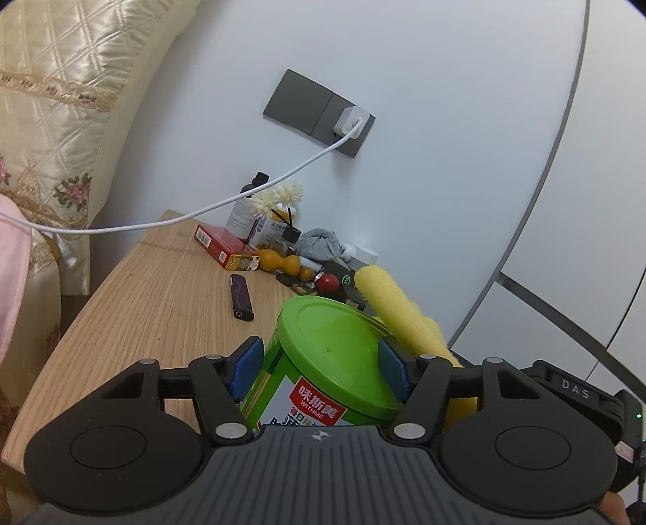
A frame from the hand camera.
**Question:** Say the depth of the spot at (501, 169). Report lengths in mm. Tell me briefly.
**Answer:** Approximately 570mm.

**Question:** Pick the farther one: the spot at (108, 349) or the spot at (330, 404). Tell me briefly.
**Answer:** The farther one is the spot at (108, 349).

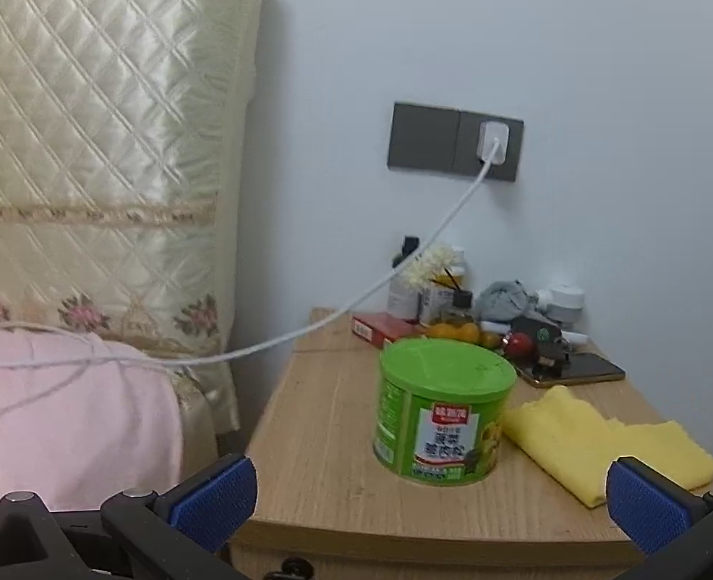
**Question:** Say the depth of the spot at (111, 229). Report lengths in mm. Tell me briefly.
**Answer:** Approximately 596mm.

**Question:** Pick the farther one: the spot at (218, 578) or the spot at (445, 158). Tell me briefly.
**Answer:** The farther one is the spot at (445, 158).

